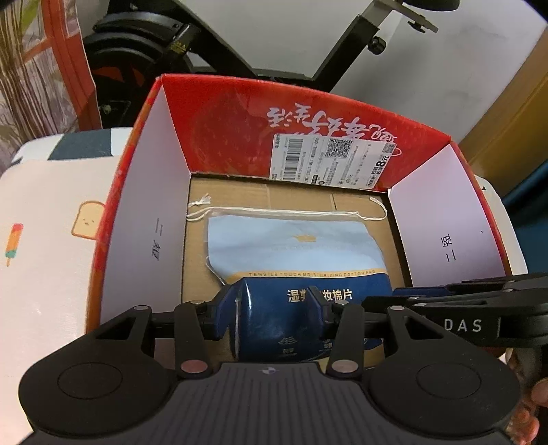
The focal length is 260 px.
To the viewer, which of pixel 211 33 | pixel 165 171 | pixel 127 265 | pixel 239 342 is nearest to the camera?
pixel 127 265

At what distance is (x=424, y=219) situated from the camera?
0.250 m

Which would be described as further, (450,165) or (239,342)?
(450,165)

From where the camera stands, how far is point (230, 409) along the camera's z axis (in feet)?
0.144

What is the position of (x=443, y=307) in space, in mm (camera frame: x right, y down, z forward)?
(90, 40, 107)

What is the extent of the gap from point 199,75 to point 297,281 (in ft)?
0.567

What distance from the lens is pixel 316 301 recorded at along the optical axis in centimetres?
11.5

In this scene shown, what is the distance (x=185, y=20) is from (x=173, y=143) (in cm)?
48.6

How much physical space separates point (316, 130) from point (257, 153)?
6.0 cm

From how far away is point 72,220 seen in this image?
21.5 centimetres

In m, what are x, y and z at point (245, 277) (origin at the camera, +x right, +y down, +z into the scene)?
(-0.018, 0.033, 0.176)

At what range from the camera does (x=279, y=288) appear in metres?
0.176

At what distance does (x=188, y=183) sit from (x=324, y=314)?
19.3 cm

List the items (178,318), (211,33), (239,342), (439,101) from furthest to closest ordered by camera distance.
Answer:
(439,101) > (211,33) > (239,342) > (178,318)

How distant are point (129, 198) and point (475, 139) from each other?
655mm

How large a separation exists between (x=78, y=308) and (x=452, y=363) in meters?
0.265

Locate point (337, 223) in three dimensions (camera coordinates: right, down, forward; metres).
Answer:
(0.070, -0.008, 0.265)

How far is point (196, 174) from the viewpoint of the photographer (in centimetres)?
26.2

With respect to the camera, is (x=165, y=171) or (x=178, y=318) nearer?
(x=178, y=318)

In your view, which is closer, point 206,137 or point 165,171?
point 165,171

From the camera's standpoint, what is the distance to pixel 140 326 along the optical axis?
7.6 cm

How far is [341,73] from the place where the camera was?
0.579m

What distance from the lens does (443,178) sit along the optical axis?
234mm
